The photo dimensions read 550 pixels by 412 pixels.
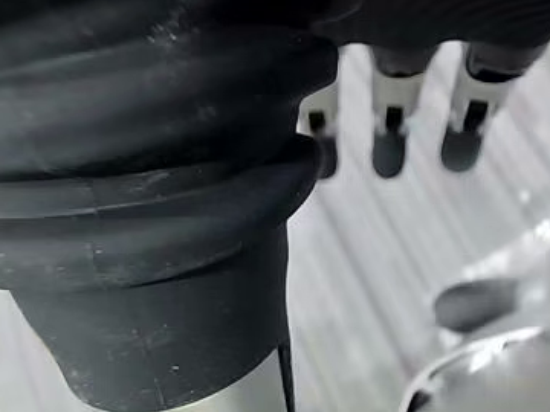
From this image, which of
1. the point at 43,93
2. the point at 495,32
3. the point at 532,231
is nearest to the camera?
the point at 43,93

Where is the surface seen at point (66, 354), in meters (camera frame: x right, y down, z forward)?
(-0.030, 0.022, 0.071)

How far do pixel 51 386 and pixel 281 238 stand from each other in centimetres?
79.4

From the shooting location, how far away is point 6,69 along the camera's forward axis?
54mm

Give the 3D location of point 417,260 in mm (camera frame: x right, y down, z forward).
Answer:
(180, 68, 563)

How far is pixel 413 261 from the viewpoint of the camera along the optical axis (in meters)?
0.565

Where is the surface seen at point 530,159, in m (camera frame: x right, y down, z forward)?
(0.317, -0.058, 0.544)

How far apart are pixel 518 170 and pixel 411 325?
23.5 cm

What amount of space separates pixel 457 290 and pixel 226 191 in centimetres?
54.4

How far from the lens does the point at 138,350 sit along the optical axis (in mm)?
69

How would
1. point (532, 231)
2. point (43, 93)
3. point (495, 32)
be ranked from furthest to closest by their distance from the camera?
point (532, 231)
point (495, 32)
point (43, 93)

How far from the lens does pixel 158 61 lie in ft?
0.176

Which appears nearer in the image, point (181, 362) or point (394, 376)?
point (181, 362)

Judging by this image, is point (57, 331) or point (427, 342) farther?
point (427, 342)

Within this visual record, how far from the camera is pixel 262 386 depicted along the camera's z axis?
8.1cm

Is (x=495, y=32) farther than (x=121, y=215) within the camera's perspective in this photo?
Yes

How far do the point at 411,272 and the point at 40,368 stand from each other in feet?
1.926

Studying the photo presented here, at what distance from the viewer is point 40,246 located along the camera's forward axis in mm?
61

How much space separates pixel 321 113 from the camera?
132mm

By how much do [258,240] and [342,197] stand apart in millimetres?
559

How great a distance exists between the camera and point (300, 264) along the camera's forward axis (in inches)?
24.43

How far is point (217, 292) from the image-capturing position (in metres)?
0.068

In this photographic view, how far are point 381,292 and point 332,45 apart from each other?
53.8cm
